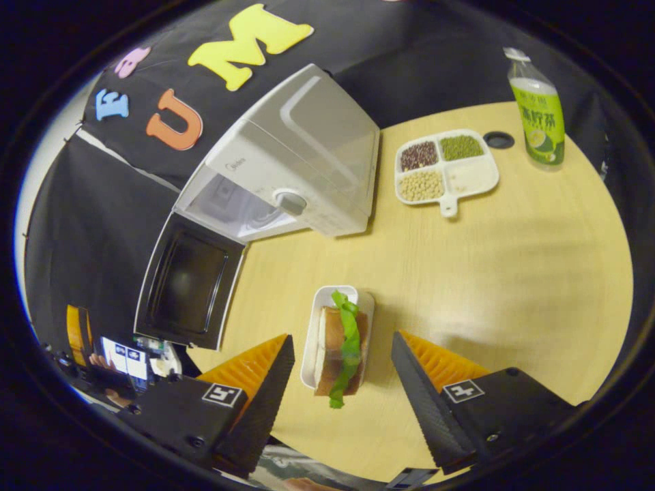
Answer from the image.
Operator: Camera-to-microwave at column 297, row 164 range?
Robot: Around 226 millimetres.
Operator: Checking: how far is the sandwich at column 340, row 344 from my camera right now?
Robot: Around 141 millimetres.
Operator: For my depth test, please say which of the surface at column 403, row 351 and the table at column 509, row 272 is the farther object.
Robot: The table at column 509, row 272.
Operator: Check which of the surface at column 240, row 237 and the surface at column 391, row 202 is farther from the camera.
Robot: The surface at column 240, row 237.
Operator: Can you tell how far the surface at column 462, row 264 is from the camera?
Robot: Around 217 millimetres.
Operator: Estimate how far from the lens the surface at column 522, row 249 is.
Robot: Around 169 millimetres.
